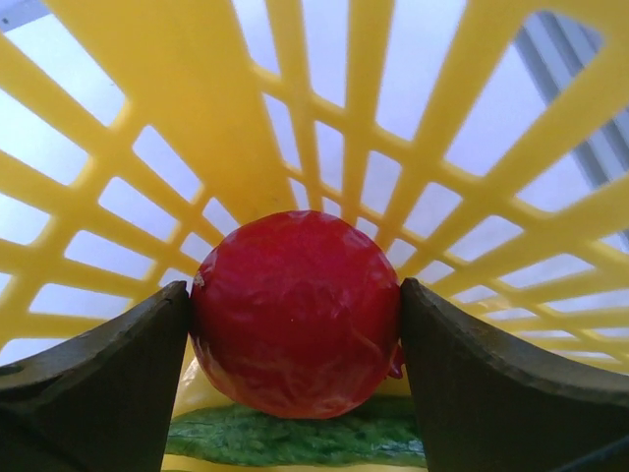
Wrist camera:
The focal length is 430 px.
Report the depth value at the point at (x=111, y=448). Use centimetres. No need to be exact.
8
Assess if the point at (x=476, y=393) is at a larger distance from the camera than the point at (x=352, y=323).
Nope.
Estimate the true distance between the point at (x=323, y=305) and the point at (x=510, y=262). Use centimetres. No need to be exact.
6
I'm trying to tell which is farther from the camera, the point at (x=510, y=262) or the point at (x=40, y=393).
point at (x=510, y=262)
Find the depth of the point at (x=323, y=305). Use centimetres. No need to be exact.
12
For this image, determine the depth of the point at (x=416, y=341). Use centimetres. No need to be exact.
12
